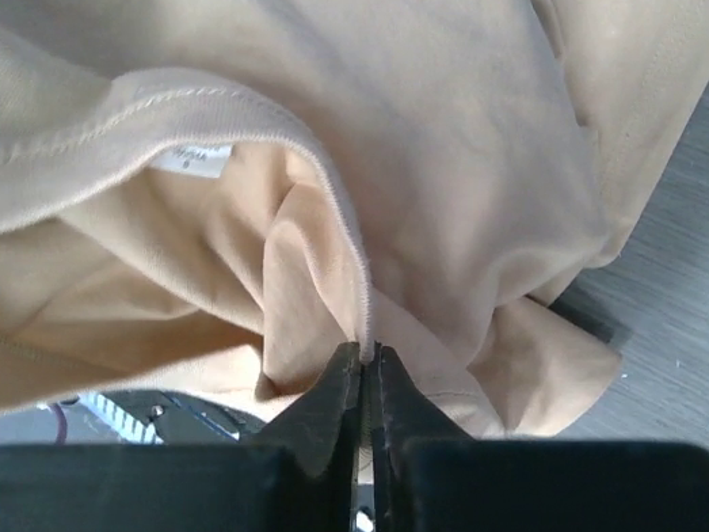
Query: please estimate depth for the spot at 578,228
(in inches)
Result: That's 7.6 in.
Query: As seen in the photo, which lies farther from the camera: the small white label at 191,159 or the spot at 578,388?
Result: The spot at 578,388 sits farther back.
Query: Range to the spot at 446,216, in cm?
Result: Roughly 19.0 cm.
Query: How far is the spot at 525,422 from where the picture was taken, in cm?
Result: Roughly 22.5 cm.
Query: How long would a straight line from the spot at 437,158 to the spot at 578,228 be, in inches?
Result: ~2.3 in
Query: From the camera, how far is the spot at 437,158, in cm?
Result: About 19.2 cm from the camera.
